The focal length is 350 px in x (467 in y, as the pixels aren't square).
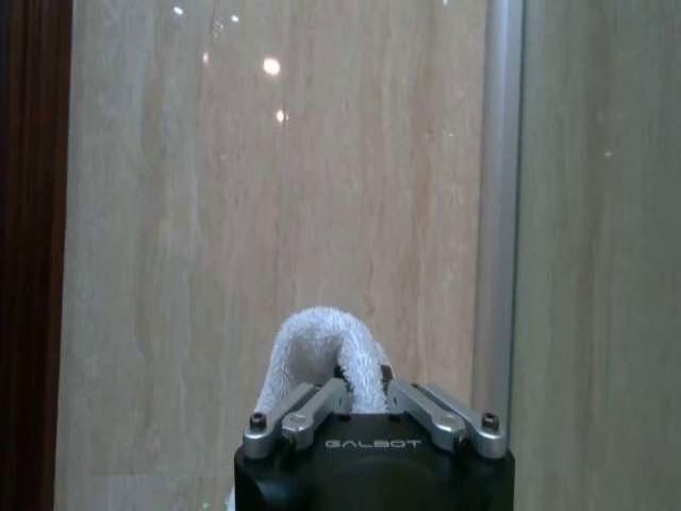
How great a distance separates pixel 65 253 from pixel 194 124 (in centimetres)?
18.0

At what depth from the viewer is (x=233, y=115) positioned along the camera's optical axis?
0.407 metres

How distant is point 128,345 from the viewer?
38.9 centimetres

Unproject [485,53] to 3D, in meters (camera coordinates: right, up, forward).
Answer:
(0.184, 0.202, 0.442)

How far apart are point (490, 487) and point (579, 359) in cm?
44.5

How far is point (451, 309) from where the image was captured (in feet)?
1.413

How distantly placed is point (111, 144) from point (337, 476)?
413 mm

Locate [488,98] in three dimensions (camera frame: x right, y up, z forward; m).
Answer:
(0.183, 0.154, 0.429)

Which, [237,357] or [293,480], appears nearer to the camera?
[293,480]

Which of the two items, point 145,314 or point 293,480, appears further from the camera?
point 145,314

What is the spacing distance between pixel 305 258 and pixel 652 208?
487mm

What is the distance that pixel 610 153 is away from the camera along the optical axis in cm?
46.7

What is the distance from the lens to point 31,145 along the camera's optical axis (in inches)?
14.36

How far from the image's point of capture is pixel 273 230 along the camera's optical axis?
0.410m

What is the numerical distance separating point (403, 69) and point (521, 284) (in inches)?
10.06

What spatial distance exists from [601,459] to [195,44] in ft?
2.167

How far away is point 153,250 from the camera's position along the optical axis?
39.4 centimetres

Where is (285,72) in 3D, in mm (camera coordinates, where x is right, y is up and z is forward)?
(-70, 172, 415)

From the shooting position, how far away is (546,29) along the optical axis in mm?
446

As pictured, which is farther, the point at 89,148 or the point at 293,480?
the point at 89,148

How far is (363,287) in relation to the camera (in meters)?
0.420
